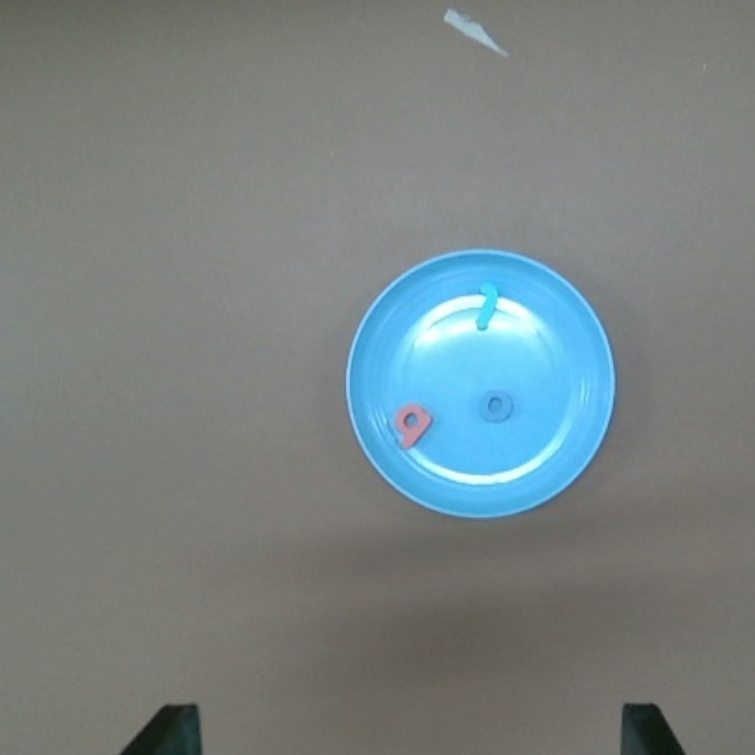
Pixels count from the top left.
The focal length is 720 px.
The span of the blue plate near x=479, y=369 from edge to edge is 19.8 cm.
